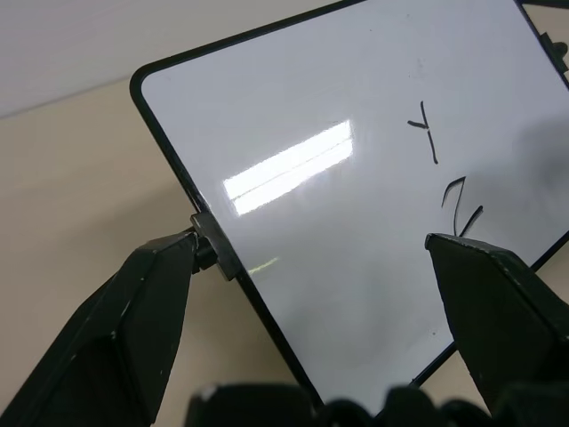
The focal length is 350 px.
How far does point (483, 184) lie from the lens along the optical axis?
0.665 feet

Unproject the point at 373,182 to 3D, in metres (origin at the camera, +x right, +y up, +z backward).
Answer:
(0.046, 0.017, -0.182)

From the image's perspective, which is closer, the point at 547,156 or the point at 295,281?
the point at 295,281

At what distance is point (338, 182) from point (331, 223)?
2.2 centimetres

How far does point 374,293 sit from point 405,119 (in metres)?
0.10

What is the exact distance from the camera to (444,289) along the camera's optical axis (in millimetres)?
98

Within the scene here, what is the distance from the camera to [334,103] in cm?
18.4

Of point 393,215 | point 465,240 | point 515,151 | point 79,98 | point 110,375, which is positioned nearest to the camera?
point 110,375

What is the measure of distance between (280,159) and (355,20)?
99 mm

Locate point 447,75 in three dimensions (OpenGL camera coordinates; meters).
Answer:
(0.099, 0.085, -0.212)

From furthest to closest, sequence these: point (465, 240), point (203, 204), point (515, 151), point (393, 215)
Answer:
point (515, 151) > point (393, 215) > point (203, 204) > point (465, 240)

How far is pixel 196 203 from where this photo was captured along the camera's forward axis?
151 millimetres

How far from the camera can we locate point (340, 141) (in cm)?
18.1

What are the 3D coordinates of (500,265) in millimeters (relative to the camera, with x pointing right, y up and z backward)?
(45, -11, -74)

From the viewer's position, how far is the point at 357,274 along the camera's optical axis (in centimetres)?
16.8

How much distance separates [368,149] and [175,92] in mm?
99

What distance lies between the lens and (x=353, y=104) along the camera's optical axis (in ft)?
0.62

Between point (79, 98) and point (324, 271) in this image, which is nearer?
point (324, 271)

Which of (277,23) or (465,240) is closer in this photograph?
(465,240)

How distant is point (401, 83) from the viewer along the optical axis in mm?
200

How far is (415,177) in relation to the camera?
0.19 m

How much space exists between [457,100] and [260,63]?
0.12 metres

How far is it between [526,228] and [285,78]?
16.5 centimetres
